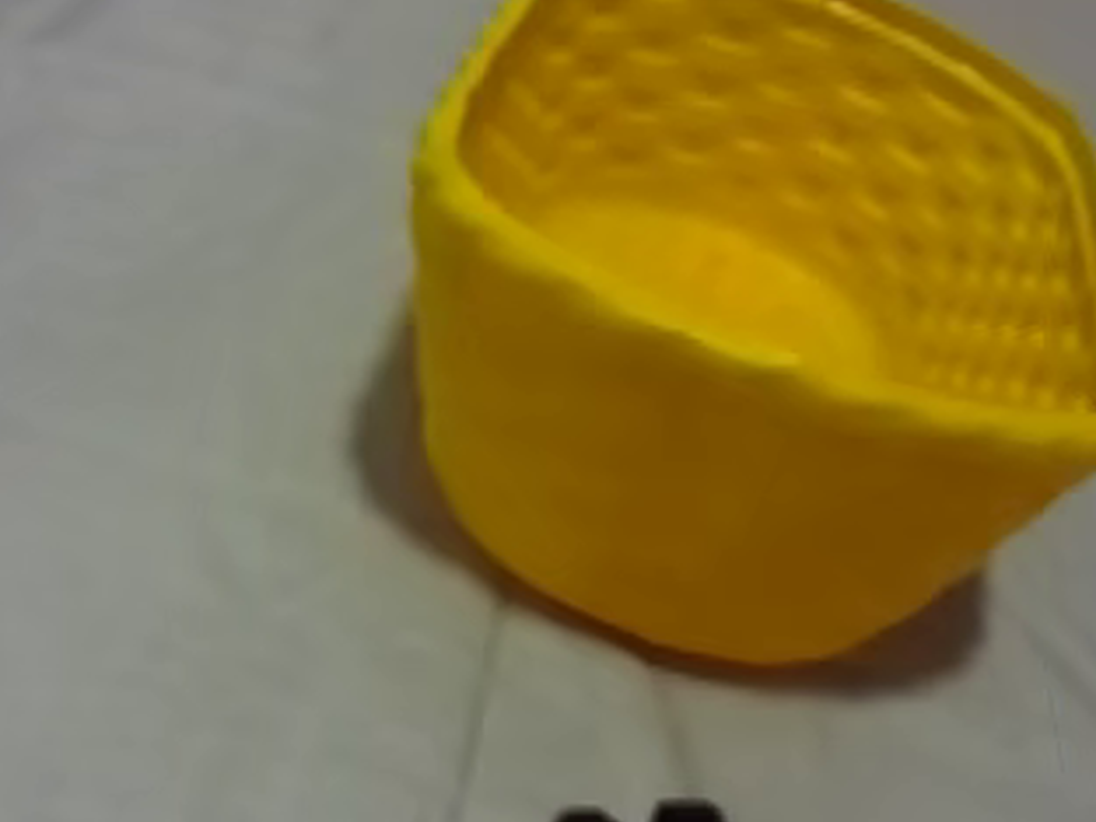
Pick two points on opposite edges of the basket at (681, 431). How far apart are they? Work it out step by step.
True span: about 15.7 cm
Edge pixels: (422, 149), (1079, 478)
Span in pixels = sqrt((1079 - 422)^2 + (478 - 149)^2) = 735 px
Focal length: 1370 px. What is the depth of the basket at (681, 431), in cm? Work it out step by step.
Distance from the camera = focal length * true span / span in pixels = 1370 * 15.7 / 735 = 29.3 cm
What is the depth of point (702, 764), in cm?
32.5
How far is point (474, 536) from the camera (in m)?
0.335
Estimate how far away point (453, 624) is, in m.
0.328
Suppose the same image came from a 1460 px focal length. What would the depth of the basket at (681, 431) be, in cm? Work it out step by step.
Distance from the camera = focal length * true span / span in pixels = 1460 * 15.7 / 735 = 31.2 cm
